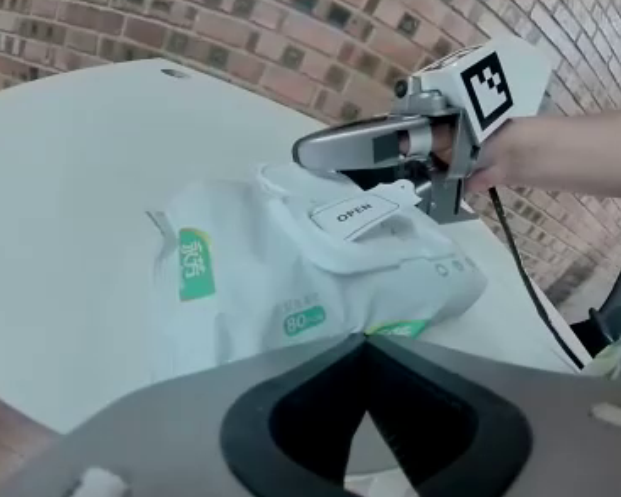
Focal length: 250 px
Camera distance of the spot at (142,41)?
(A) 410 millimeters
(B) 2448 millimeters
(C) 1349 millimeters
(D) 744 millimeters
A

Is the spot at (137,63) in excess of 900 millimeters from the lens?
(A) Yes
(B) No
B

For this image, determine the depth of the spot at (192,120).
(A) 290 millimeters
(B) 1171 millimeters
(C) 582 millimeters
(D) 144 millimeters
A

Let me know the depth of the spot at (317,147).
(A) 181 millimeters
(B) 291 millimeters
A

